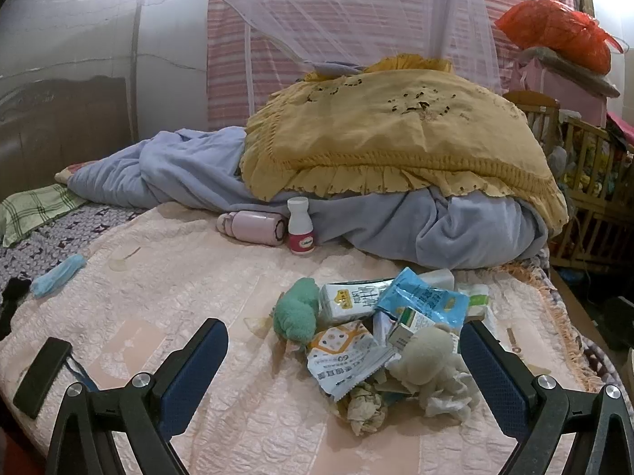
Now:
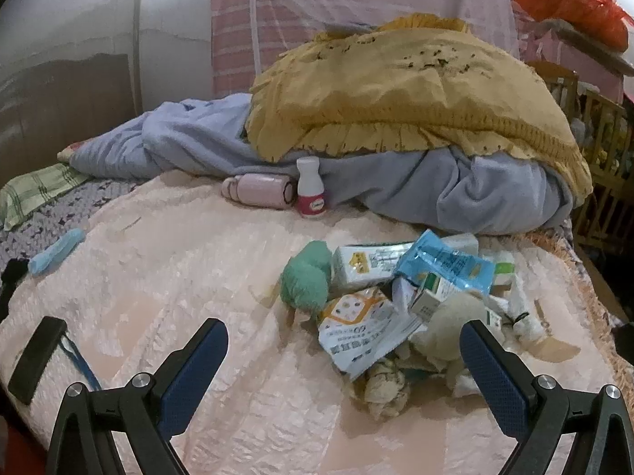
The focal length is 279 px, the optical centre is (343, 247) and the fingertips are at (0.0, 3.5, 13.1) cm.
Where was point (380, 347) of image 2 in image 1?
[360, 373]
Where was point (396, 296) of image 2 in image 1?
[376, 329]
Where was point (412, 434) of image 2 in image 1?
[389, 447]
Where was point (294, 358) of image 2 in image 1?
[285, 383]
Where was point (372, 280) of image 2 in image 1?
[355, 314]
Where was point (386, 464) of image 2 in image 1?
[366, 473]
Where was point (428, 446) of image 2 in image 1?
[404, 458]
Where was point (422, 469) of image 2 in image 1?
out of view
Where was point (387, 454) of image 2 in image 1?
[367, 465]
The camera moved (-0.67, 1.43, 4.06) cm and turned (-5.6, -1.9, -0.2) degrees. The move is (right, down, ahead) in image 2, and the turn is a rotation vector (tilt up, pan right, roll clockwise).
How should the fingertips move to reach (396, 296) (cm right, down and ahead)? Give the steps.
Match in image 1: (376, 329)
Lens distortion: too large to triangulate
Estimated depth ≈ 29.4 cm
Right of the camera = (x - centre x) · depth / focal length = (396 - 343) · 29.4 / 279 = 5.6 cm
Down from the camera = (y - centre y) · depth / focal length = (296 - 247) · 29.4 / 279 = 5.2 cm
From the fingertips = (right, down, depth) - fingertips = (5.6, 5.2, 29.4) - (0.0, 3.5, 13.1) = (5.6, 1.7, 16.3) cm
Between the fingers? no
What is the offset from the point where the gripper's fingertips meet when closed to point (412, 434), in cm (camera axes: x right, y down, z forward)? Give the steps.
Match in image 1: (389, 447)
Lens distortion: too large to triangulate
Estimated depth ≈ 19.4 cm
Right of the camera ≈ 5.9 cm
Down from the camera ≈ 16.0 cm
From the fingertips = (right, down, depth) - fingertips = (5.9, 16.0, 19.4) - (0.0, 3.5, 13.1) = (5.9, 12.5, 6.3) cm
Between the fingers? no
